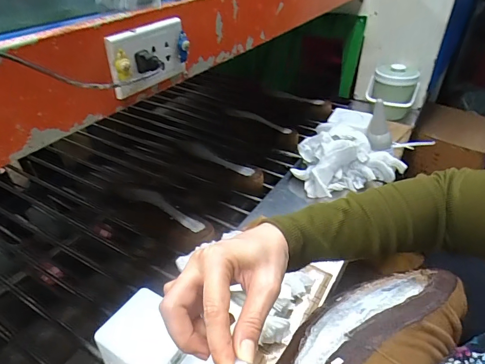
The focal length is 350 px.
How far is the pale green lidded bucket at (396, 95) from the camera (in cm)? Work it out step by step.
Opposite edges: (393, 63), (393, 120)
Physical size ≈ 19.4 cm
Size in pixels = 120 - 63 = 57 px
Depth = focal length × physical size / size in pixels = 350 × 19.4 / 57 = 119.1 cm
